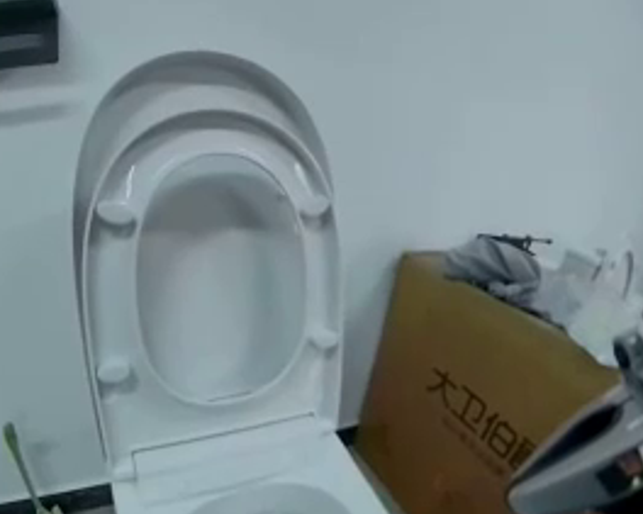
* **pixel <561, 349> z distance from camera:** 59.2 centimeters.
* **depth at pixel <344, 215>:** 86.1 centimeters.
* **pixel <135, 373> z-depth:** 41.1 centimeters.
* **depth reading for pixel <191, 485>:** 41.9 centimeters.
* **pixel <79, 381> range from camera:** 63.6 centimeters.
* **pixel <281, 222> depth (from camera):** 54.8 centimeters.
